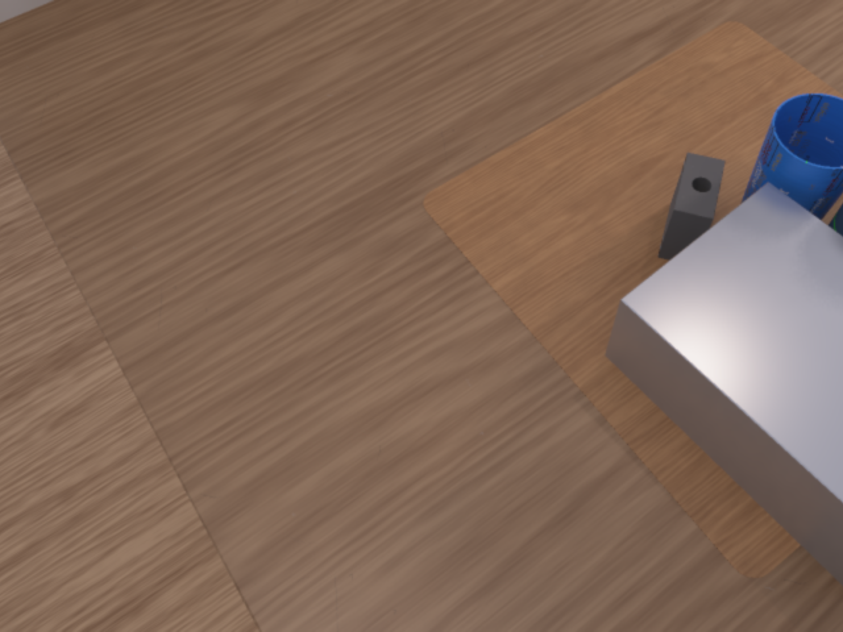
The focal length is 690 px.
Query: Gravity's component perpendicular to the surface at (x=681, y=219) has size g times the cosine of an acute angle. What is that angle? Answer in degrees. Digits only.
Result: 89
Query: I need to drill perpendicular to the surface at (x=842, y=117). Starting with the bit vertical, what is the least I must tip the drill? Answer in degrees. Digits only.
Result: 88
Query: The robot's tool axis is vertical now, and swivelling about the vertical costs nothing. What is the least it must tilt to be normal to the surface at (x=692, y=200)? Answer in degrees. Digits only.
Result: 0
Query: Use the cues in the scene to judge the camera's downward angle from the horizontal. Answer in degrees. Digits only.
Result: 60
